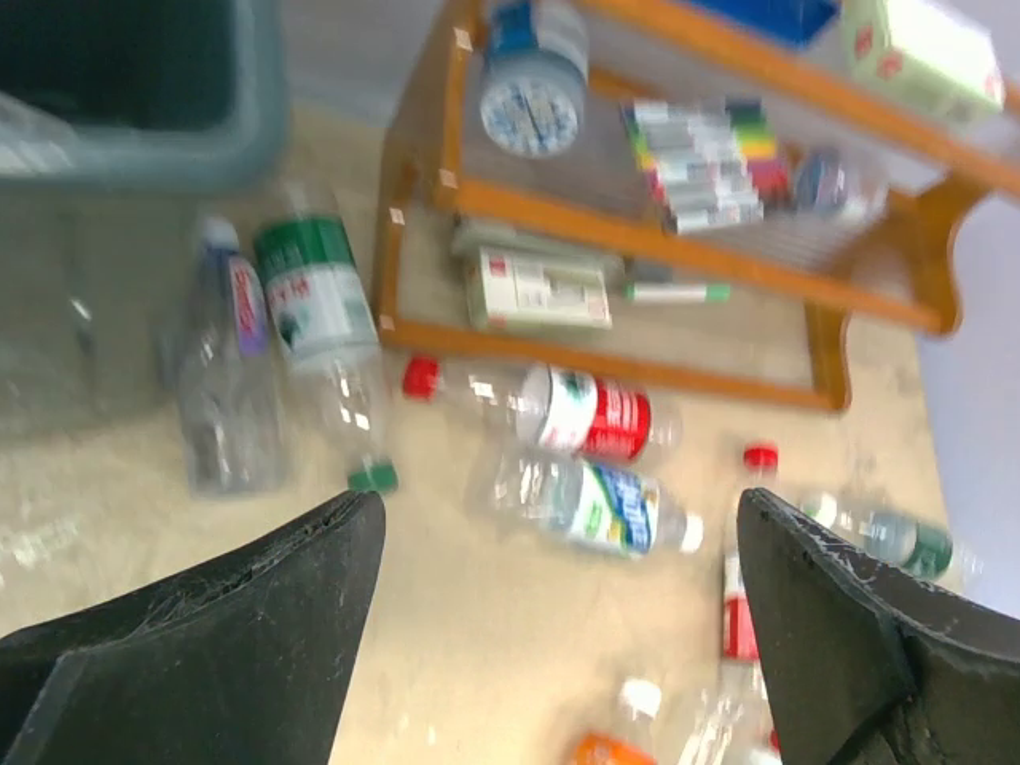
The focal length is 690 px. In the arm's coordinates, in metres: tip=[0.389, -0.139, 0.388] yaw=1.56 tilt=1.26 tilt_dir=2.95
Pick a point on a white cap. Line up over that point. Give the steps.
White cap: pixel (641, 694)
Going straight down, the gripper lands at: (297, 603)
Offset right in the picture ≈ 0.258 m
Offset up in the picture ≈ -0.059 m
Picture right, in the arm's axes = (cos(yaw), sin(yaw)) = (cos(1.56), sin(1.56)) = (0.011, 1.000)
Picture up, in the arm's axes = (-sin(yaw), cos(yaw)) = (-1.000, 0.011)
Move = offset right × picture right + offset up × picture up = 0.258 × (0.011, 1.000) + (-0.059) × (-1.000, 0.011) = (0.062, 0.257) m
New position = tip + move = (0.389, -0.139) + (0.062, 0.257) = (0.451, 0.118) m
Length of the move = √(0.062² + 0.257²) = 0.264 m
Lined up before the move (within 0.02 m)? 0.264 ≥ 0.02, so no
